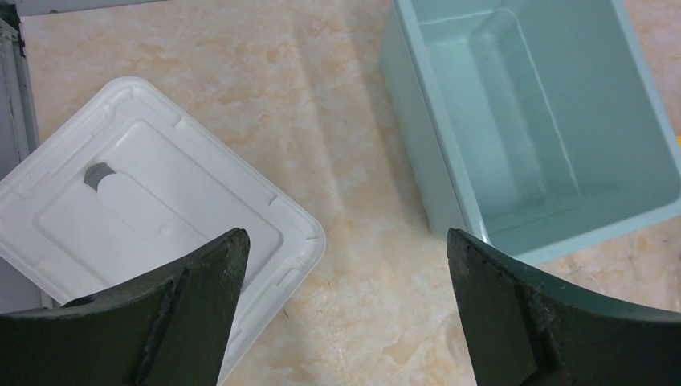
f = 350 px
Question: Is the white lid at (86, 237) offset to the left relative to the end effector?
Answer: Yes

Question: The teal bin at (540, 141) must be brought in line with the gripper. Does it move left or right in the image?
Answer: left

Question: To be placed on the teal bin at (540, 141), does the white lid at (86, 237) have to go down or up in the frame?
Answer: up

